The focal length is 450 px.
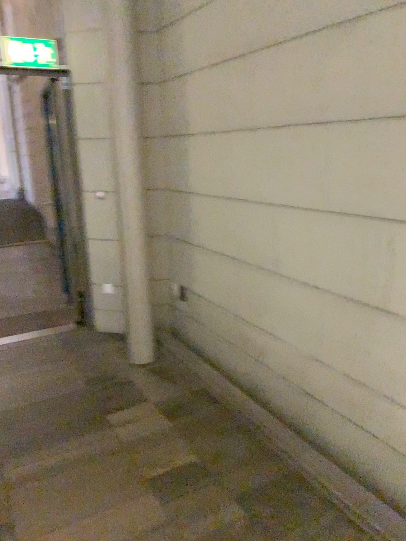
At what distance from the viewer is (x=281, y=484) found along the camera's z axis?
2.12m

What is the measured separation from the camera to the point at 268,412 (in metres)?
2.82

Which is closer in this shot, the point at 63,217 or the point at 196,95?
the point at 196,95

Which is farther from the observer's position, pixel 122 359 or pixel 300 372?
pixel 122 359

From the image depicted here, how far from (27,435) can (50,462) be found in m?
0.31

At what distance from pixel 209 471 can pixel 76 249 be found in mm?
2327

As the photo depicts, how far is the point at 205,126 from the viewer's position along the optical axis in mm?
2951

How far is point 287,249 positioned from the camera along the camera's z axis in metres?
2.43

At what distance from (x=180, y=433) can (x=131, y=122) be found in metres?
1.96

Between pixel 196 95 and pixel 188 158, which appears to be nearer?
pixel 196 95

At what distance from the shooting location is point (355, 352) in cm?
211

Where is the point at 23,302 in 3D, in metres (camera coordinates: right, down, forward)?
(-1.72, 0.36, 4.33)

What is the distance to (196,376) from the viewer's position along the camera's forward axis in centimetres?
308

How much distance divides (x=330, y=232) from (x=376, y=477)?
3.83ft

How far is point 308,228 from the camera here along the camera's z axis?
2260mm

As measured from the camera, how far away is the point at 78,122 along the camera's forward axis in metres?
3.56

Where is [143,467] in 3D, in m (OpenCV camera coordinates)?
(-0.29, 1.01, 2.25)

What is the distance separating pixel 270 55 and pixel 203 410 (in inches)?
79.9

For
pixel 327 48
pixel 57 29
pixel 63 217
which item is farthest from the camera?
pixel 63 217

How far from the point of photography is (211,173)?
9.74ft

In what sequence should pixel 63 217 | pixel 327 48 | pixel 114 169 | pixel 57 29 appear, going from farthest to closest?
1. pixel 63 217
2. pixel 57 29
3. pixel 114 169
4. pixel 327 48

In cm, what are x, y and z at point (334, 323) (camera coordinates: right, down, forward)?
(65, 29, 220)

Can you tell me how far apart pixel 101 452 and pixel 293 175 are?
5.76 ft
